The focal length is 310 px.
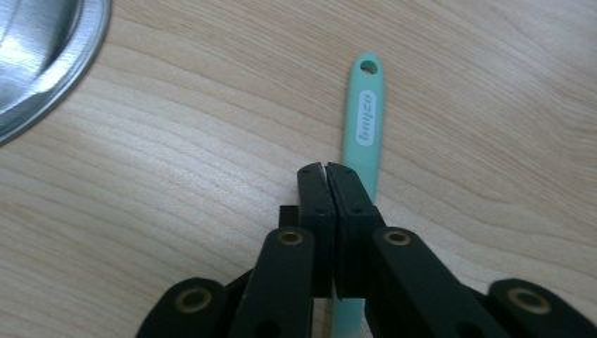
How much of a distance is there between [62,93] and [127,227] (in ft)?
0.197

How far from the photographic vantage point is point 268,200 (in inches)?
4.50

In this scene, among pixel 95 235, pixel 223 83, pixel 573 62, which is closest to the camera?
pixel 95 235

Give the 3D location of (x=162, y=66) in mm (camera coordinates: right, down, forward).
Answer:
(-57, -43, 128)

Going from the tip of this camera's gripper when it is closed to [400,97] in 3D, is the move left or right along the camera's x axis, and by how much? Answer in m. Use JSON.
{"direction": "right", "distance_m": 0.036}

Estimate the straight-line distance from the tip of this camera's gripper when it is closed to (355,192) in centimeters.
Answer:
3.0

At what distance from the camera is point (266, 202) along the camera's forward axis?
11.4 cm

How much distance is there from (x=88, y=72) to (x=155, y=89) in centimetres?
2.8

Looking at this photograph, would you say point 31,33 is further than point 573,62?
No

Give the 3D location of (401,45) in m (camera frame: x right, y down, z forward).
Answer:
(0.048, -0.057, 0.142)

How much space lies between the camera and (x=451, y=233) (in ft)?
0.382

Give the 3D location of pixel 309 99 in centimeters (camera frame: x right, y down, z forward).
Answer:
(0.5, -2.9, 12.9)

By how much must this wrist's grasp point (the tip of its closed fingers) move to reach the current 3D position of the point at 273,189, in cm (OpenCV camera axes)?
(-1.8, 0.1, 0.3)

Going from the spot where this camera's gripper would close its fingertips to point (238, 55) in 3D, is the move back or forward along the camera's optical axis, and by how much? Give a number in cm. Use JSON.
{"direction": "forward", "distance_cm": 2.0}

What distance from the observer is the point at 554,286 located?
0.114 metres

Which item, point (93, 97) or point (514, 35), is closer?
point (93, 97)

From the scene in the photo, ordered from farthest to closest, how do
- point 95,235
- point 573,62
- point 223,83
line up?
point 573,62 → point 223,83 → point 95,235

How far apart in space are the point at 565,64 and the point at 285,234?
0.166m

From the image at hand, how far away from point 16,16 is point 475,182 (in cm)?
20.0

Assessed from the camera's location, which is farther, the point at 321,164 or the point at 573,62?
the point at 573,62

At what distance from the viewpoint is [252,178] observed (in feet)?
0.382

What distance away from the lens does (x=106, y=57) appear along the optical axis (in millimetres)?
127

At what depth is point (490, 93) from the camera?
0.138 m

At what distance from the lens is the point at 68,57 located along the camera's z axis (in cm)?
12.1

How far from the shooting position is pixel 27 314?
9.6 centimetres

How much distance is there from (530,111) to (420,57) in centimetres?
5.5

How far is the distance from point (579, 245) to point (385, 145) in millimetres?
85
